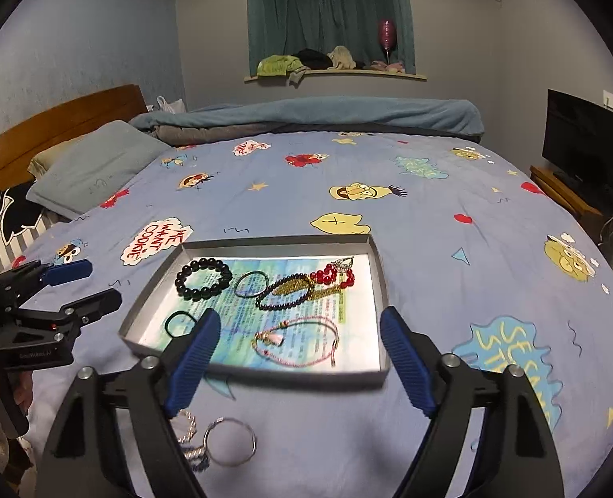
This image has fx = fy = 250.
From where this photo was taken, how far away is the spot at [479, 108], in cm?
160 centimeters
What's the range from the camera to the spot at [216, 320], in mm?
103 millimeters
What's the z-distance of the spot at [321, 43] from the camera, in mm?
1944 millimeters
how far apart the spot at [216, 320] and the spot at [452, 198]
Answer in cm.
51 centimeters
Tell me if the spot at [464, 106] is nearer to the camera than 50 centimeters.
no
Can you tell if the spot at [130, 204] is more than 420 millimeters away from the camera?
yes
